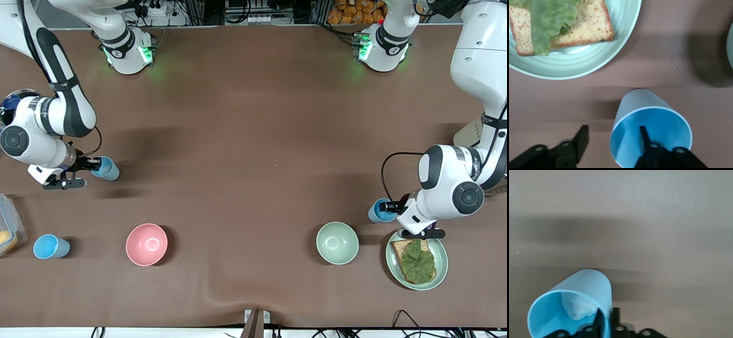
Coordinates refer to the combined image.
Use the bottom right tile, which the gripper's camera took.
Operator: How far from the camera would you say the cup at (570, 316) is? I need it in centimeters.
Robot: Around 19.6 centimeters
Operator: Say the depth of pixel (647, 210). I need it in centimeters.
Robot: Around 19.1 centimeters
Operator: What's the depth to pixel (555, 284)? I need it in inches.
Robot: Around 8.5 inches
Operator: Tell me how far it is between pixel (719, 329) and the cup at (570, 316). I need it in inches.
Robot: Around 8.6 inches
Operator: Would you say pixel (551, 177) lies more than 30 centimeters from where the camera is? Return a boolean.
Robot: False
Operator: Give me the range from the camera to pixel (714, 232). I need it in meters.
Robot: Around 0.199 meters
